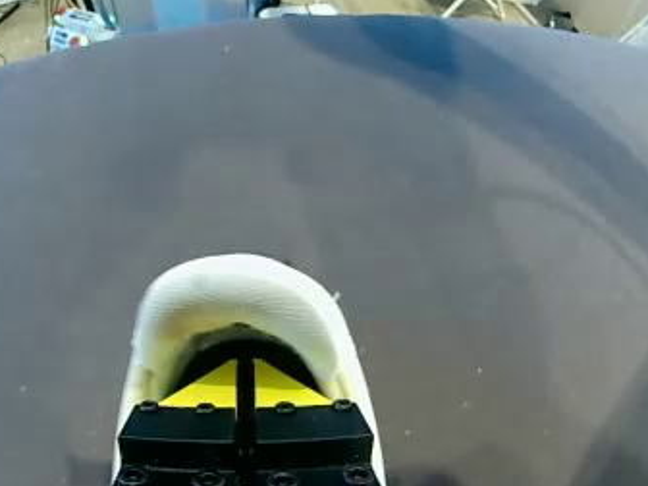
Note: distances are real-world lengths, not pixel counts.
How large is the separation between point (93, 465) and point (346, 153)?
0.728 ft

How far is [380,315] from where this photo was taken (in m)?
0.207

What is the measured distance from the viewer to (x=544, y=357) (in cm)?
21.2

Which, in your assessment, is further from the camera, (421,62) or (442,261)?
(421,62)

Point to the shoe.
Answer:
(215, 301)

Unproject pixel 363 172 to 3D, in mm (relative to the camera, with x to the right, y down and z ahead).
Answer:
(24, -41, 239)

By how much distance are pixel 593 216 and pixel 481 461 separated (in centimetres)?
19.1

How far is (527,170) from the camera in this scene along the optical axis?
264 mm

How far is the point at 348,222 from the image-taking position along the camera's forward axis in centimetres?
22.4

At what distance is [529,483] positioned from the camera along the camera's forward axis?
0.181m

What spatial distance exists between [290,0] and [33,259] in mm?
1652

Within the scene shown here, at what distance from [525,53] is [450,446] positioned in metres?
0.338

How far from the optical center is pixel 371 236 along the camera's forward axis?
0.224 m

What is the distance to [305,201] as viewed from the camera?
0.739 feet

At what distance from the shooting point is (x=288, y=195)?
225 mm

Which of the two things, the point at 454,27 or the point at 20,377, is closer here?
the point at 20,377

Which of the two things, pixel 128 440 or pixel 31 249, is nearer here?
pixel 128 440

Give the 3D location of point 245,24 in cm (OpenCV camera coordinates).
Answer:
(-5.6, -17.0, 28.0)
